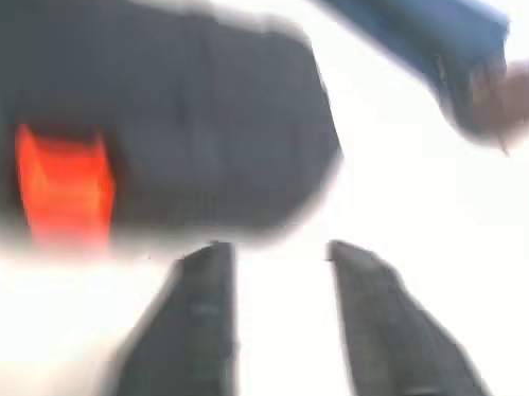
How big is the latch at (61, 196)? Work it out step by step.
True size ~ 4.1 cm
Edge pixels: (56, 242), (68, 140)
Size in the image = sqrt((68 - 56)**2 + (242 - 140)**2) = 103 px
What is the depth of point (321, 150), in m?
0.202
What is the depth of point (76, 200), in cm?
15.2
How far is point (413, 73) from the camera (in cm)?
41.4
